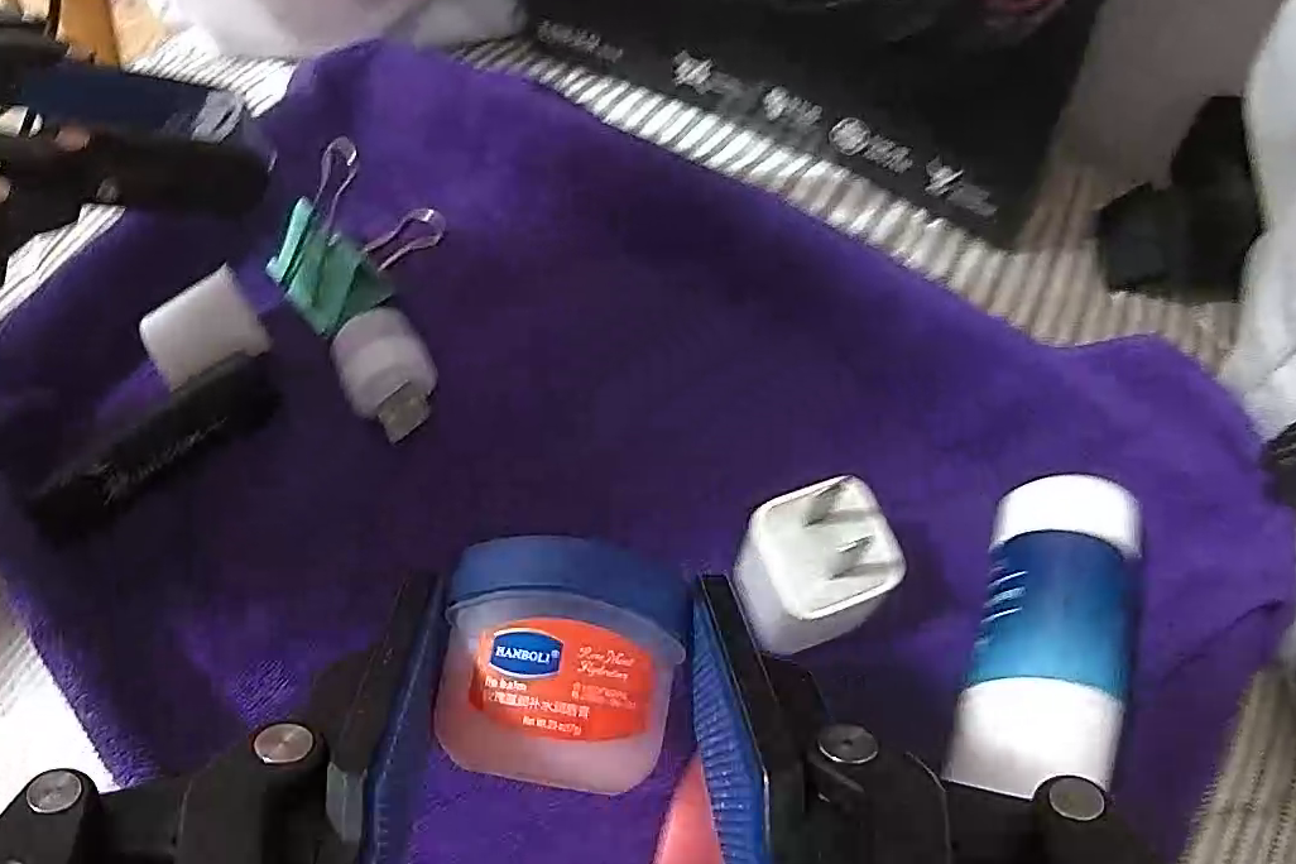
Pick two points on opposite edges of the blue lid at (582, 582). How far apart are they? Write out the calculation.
Real size ~ 3.5 cm
Edge pixels: (457, 562), (690, 600)
Apparent size = sqrt((690 - 457)**2 + (600 - 562)**2) = 236 px
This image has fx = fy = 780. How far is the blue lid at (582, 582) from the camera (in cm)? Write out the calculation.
Depth = focal length * real size / apparent size = 780 * 3.5 / 236 = 11.6 cm
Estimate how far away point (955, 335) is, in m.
0.17
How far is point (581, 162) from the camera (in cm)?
22.6
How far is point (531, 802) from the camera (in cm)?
15.0
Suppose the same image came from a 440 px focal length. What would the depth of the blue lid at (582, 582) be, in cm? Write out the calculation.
Depth = focal length * real size / apparent size = 440 * 3.5 / 236 = 6.5 cm
